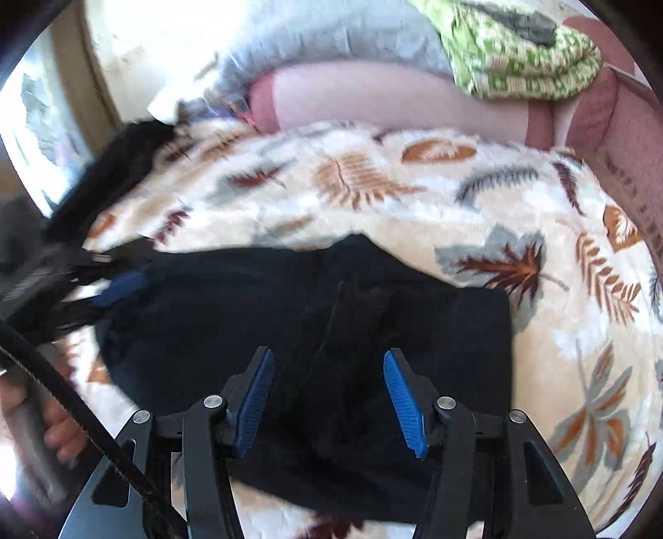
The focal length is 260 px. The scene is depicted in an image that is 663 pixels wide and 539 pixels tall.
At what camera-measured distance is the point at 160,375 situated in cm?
17.9

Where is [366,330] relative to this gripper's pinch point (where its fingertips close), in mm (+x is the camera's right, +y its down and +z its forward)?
(27, -4, 51)

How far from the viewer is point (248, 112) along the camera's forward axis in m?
0.551

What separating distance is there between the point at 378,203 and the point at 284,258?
0.468 feet

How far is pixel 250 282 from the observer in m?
0.225

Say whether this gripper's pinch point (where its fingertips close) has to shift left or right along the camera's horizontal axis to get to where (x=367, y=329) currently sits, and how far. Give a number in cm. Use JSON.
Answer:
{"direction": "right", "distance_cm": 2.8}

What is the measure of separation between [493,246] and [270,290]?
23.6 centimetres

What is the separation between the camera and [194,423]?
62 mm

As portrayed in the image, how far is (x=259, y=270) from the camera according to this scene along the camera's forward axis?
9.11 inches

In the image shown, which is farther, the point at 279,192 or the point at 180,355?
the point at 279,192

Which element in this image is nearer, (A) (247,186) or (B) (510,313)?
(B) (510,313)

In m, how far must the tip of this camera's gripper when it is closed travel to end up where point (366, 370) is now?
0.051

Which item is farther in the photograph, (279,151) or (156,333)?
(279,151)

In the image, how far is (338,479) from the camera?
0.431ft

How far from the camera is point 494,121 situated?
0.380 m

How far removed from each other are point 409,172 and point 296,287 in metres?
0.253

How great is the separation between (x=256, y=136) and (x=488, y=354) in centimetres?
65.3

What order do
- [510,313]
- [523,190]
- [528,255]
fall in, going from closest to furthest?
[510,313]
[528,255]
[523,190]

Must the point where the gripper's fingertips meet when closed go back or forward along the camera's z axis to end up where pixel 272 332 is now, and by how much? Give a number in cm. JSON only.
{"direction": "forward", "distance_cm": 6.5}

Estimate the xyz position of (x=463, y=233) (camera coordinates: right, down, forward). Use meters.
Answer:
(0.152, -0.058, 0.252)

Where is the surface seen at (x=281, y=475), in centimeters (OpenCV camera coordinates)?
(-3.1, 13.0, 13.6)

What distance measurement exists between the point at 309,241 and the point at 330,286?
86 mm

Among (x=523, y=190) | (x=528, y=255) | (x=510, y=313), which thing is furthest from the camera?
(x=523, y=190)

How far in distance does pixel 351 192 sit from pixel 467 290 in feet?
0.654

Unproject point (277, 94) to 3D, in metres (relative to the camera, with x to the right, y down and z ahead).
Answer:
(-0.122, -0.464, 0.485)

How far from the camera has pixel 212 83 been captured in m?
0.474

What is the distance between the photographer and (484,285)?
0.212m
